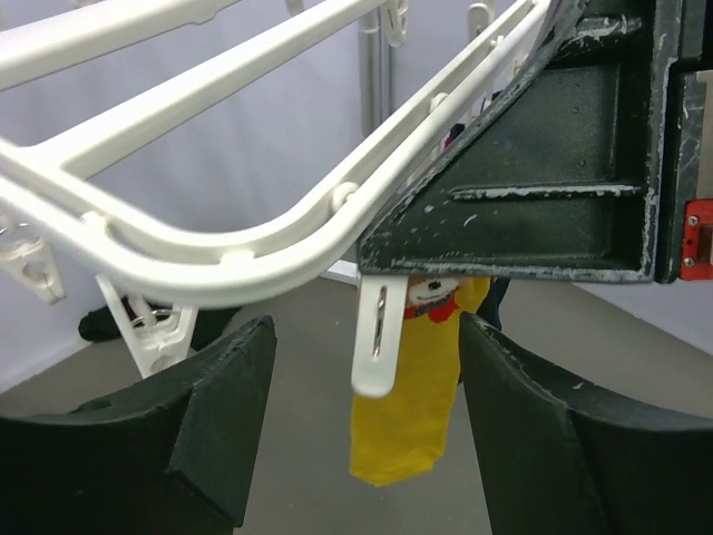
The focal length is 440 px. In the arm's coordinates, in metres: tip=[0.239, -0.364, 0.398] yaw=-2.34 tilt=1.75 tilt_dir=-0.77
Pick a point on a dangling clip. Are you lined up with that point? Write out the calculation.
Dangling clip: pixel (377, 333)
Spot straight below the gripper: (365, 324)
Error right in the picture ≈ 0.003 m
Error up in the picture ≈ -0.005 m
Picture right, in the arm's axes = (cos(yaw), sin(yaw)) = (cos(-2.34), sin(-2.34)) = (-0.696, -0.718)
Picture up, in the arm's axes = (-sin(yaw), cos(yaw)) = (0.718, -0.696)
Move = error right * picture right + error up * picture up = 0.003 * (-0.696, -0.718) + (-0.005) * (0.718, -0.696) = (-0.006, 0.001) m
Goal = tip + move = (0.239, -0.364) + (-0.006, 0.001) = (0.233, -0.363) m
Length of the move = sqrt((-0.006)^2 + 0.001^2) = 0.006 m
Lined up (within 0.02 m)? 0.006 < 0.02, so yes
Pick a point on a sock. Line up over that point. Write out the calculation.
Sock: pixel (414, 407)
Spot straight below the gripper: (365, 324)
Error right in the picture ≈ 0.028 m
Error up in the picture ≈ 0.076 m, after correcting for the viewing angle (in raw pixels, the point is below the landing spot)
Picture right, in the arm's axes = (cos(yaw), sin(yaw)) = (cos(-2.34), sin(-2.34)) = (-0.696, -0.718)
Picture up, in the arm's axes = (-sin(yaw), cos(yaw)) = (0.718, -0.696)
Move = error right * picture right + error up * picture up = 0.028 * (-0.696, -0.718) + 0.076 * (0.718, -0.696) = (0.035, -0.073) m
Goal = tip + move = (0.239, -0.364) + (0.035, -0.073) = (0.274, -0.437) m
Length of the move = sqrt(0.035^2 + (-0.073)^2) = 0.081 m
Already lined up (within 0.02 m)? 0.081 >= 0.02, so no
